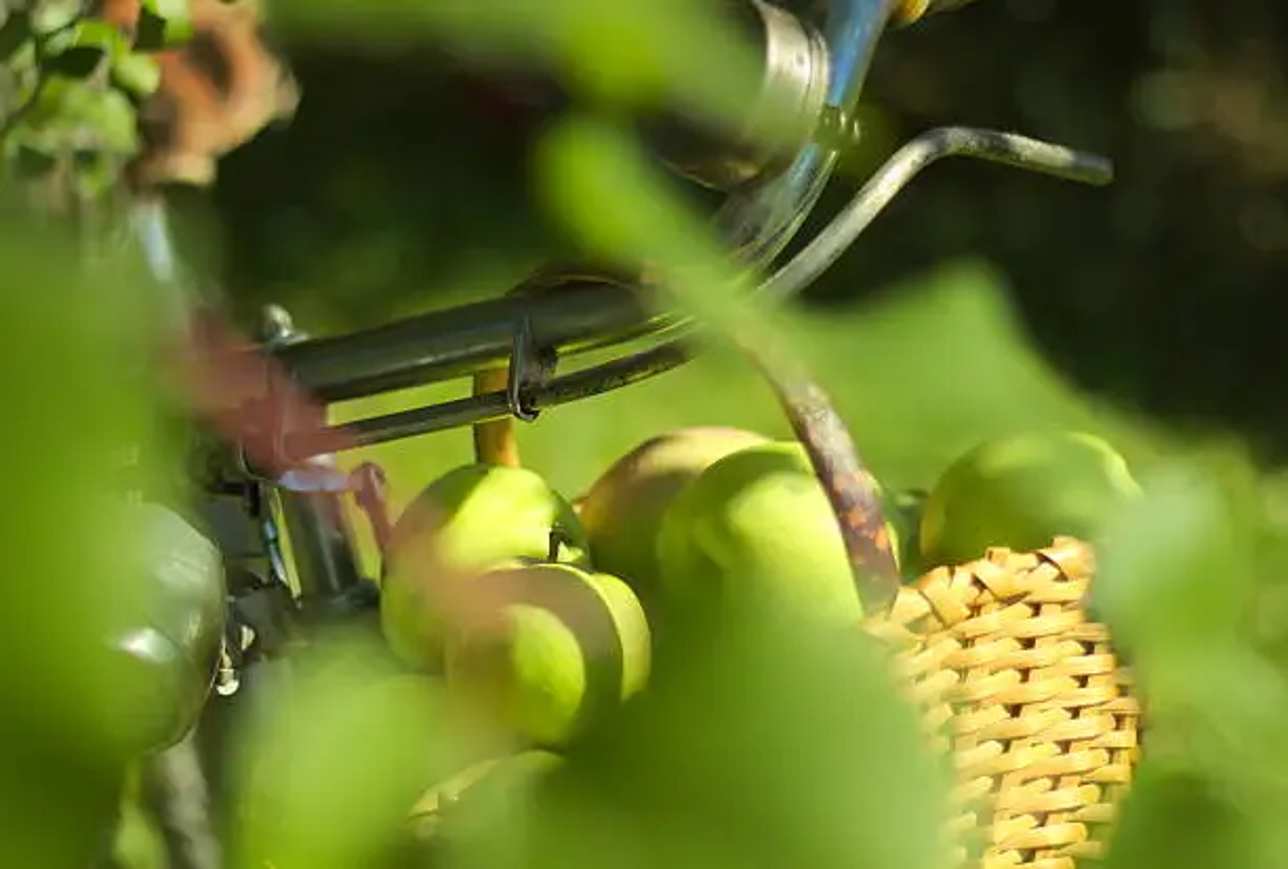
Q1. depth of the green apple at (x=758, y=537)
Report lengths in centimeters.
A1. It's 100 centimeters away.

Q2. depth of the pile of apple at (x=672, y=554)
Report lengths in centimeters.
A2. It's 110 centimeters away.

Q3. depth of the spot at (x=899, y=409)
Report lengths in centimeters.
A3. It's 75 centimeters away.

Q4. depth of the spot at (x=1270, y=617)
Report lengths in centimeters.
A4. It's 80 centimeters away.

Q5. depth of the spot at (x=969, y=579)
Report lengths in centimeters.
A5. It's 111 centimeters away.

Q6. depth of the spot at (x=680, y=38)
Report lengths in centimeters.
A6. It's 61 centimeters away.

